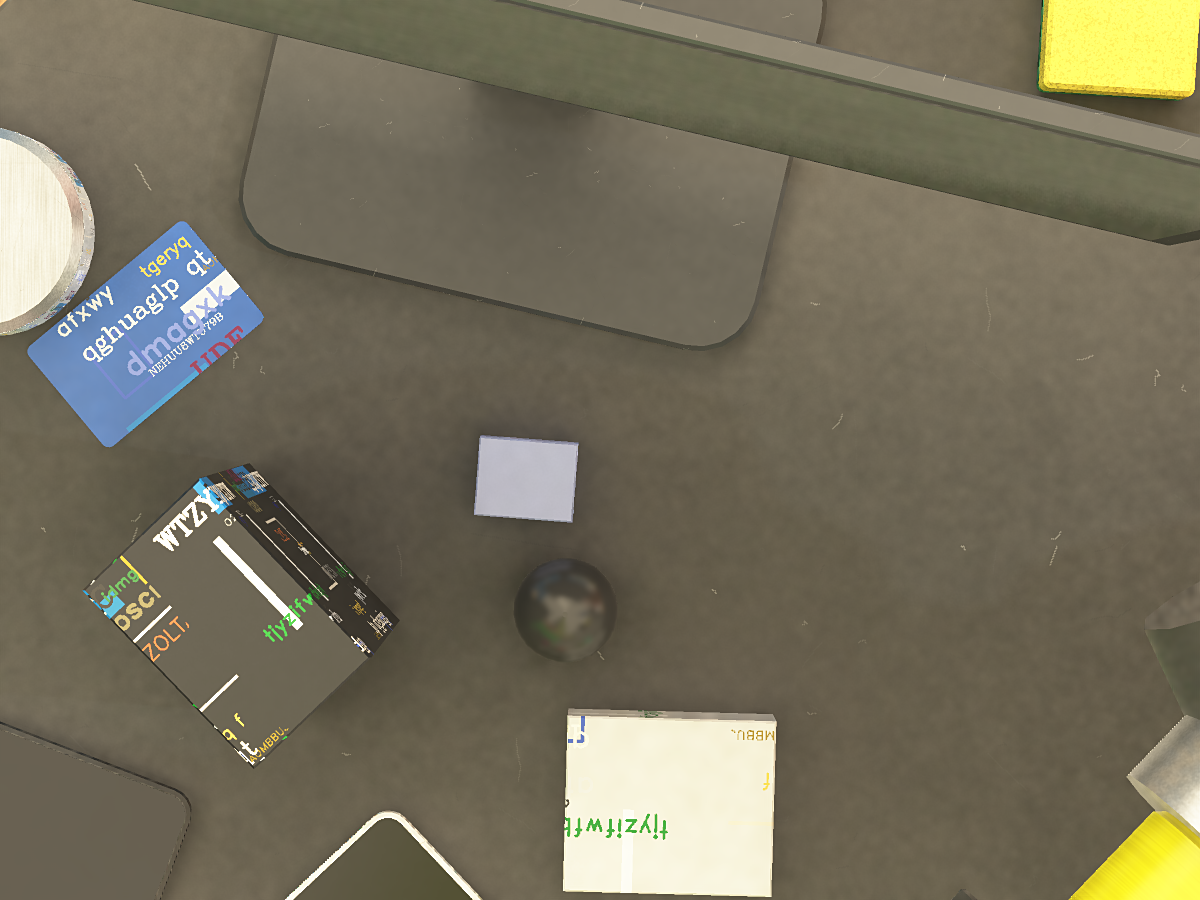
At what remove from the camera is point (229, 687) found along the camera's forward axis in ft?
3.662

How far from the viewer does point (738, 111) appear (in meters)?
1.033

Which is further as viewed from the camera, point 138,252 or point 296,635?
point 138,252

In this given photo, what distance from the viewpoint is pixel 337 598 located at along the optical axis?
1.166 meters

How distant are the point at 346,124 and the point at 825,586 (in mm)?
276

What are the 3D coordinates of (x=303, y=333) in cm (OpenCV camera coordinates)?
(-12.3, -4.8, 127.1)

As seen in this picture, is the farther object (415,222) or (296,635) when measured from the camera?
(415,222)

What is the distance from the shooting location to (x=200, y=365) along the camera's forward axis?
1.270m

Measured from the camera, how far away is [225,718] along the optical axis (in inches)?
43.95

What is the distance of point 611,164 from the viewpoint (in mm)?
1258

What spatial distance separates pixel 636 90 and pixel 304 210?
0.834ft

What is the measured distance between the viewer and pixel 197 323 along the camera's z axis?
49.99 inches

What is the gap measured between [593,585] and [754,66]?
0.398 meters

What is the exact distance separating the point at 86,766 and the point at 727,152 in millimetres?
367

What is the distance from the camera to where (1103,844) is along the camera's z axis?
127.7 centimetres

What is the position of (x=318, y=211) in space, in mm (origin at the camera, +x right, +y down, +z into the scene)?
(-116, -98, 1259)

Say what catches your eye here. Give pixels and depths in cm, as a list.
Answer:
- block (526, 478): 125.1 cm
- box (669, 802): 125.0 cm
